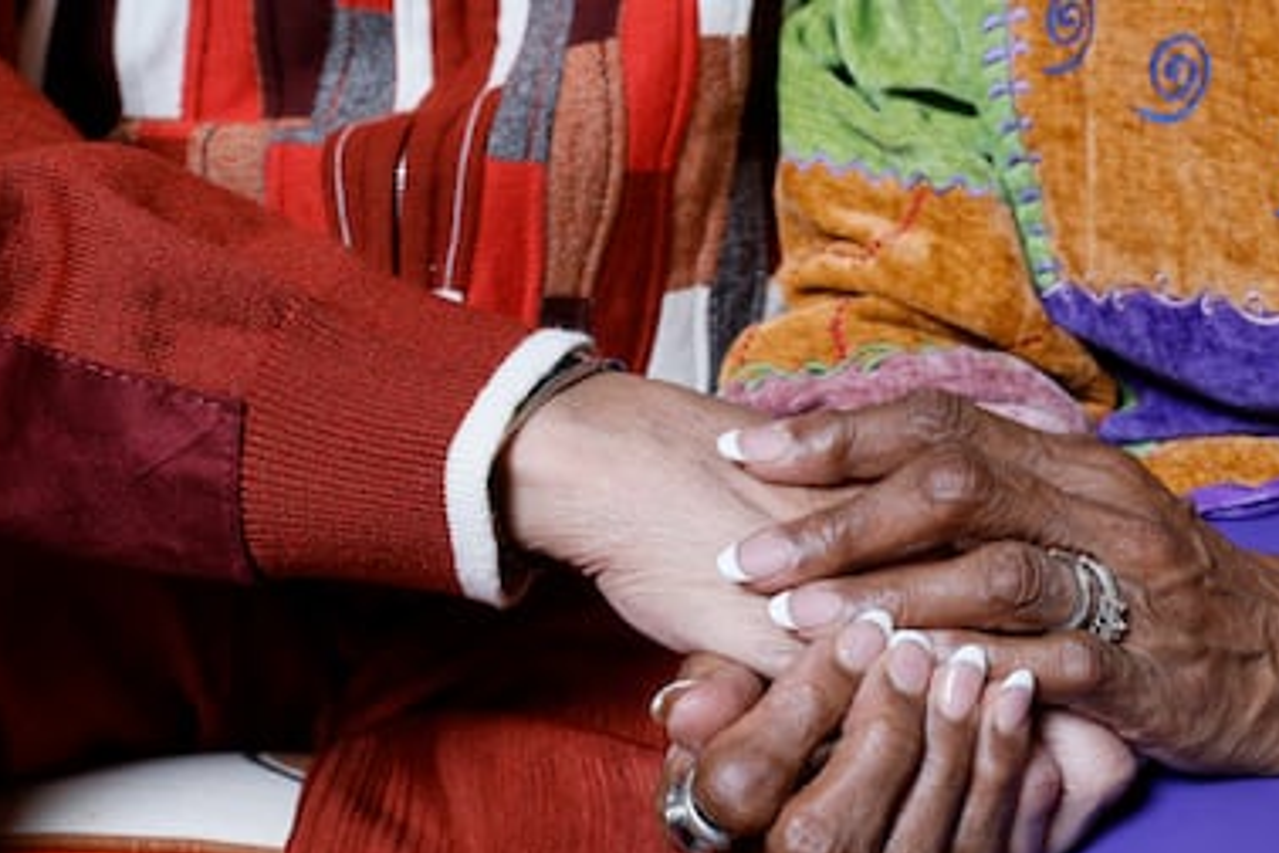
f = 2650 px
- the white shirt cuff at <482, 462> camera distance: 0.694 meters
